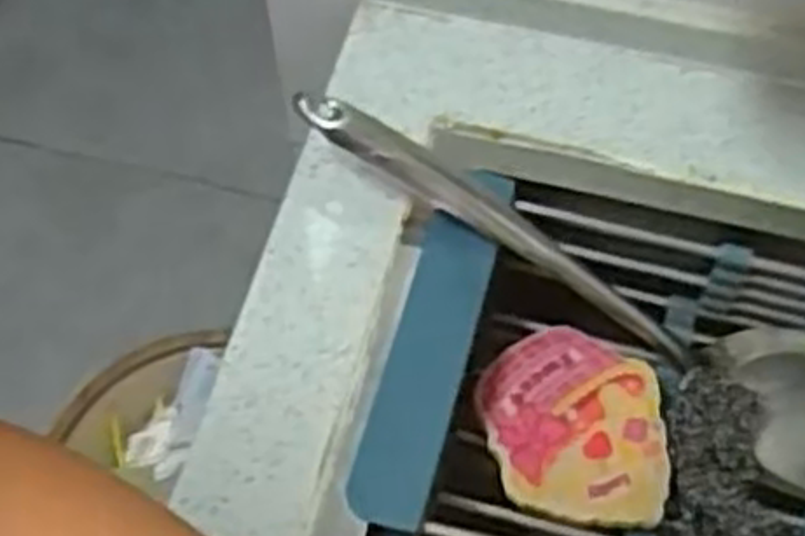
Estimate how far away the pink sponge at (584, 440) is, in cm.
62.7
